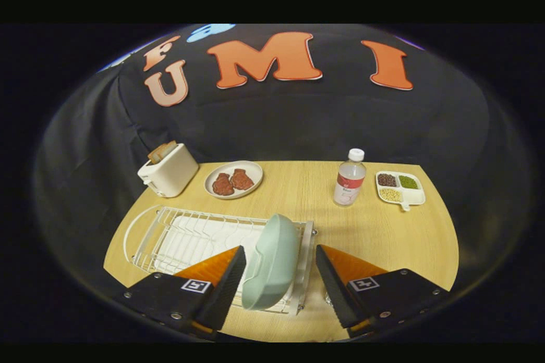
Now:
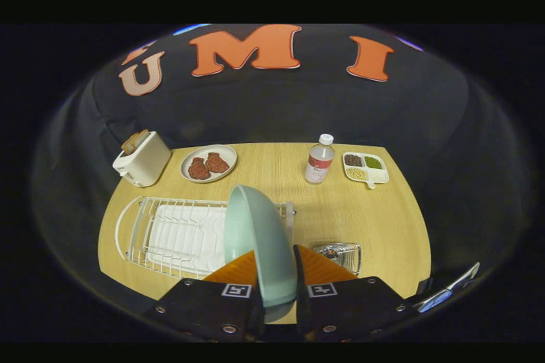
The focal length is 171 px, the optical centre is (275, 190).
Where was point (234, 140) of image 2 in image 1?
[262, 157]
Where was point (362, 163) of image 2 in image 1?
[397, 183]
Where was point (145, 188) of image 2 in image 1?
[168, 198]
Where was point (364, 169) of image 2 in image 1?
[398, 189]
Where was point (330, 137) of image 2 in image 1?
[360, 152]
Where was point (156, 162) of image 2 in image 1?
[182, 174]
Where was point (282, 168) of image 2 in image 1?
[310, 188]
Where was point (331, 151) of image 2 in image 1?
[362, 169]
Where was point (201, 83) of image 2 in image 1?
[227, 96]
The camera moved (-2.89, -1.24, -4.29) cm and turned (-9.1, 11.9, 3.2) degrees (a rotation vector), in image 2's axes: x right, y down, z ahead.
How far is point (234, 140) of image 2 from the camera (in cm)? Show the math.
Same point in image 1: (262, 157)
Lens distortion: too large to triangulate
Depth by eye ≈ 63.5 cm
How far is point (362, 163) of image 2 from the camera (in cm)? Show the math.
Same point in image 1: (397, 183)
Lens distortion: too large to triangulate
Depth by eye ≈ 51.2 cm
